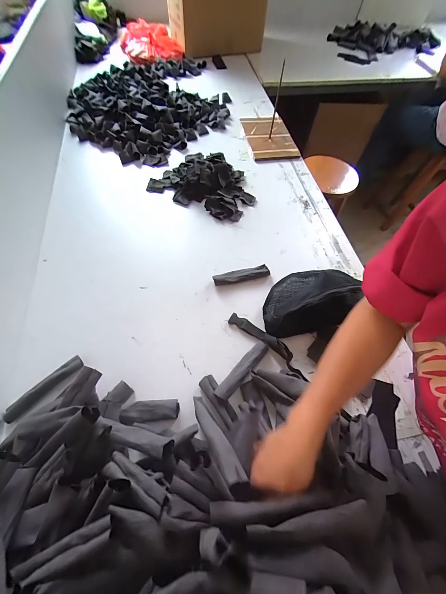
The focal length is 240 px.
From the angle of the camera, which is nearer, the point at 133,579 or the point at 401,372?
the point at 133,579

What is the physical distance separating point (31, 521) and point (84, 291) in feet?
1.412

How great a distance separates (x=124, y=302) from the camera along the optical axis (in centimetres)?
59.9

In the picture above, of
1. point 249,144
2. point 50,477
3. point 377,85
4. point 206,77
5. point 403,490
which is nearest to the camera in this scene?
point 50,477

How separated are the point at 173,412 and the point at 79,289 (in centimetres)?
38.0

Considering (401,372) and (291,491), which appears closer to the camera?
(291,491)

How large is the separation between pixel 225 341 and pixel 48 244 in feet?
1.857

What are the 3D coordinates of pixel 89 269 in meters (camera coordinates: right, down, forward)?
(-0.347, -0.071, 0.636)

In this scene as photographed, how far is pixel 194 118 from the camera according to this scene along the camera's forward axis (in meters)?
0.966

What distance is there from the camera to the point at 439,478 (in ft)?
1.380

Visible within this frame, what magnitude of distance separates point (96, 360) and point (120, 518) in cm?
30.1

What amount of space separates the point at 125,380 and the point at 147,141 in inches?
31.82

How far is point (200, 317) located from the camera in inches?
23.30

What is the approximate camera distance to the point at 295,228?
0.755 meters

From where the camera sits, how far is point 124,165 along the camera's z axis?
2.790 feet

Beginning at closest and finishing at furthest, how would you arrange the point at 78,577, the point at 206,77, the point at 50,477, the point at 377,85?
the point at 78,577 → the point at 50,477 → the point at 206,77 → the point at 377,85

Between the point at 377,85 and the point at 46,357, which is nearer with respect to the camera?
the point at 46,357

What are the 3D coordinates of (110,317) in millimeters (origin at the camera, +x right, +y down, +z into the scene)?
(-267, 49, 580)

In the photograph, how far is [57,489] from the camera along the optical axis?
30.6 centimetres

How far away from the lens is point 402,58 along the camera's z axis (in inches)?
58.40

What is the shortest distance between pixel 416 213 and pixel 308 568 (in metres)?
0.414

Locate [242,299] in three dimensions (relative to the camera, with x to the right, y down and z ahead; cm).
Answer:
(5.0, 0.7, 61.9)

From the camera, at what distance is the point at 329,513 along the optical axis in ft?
0.946
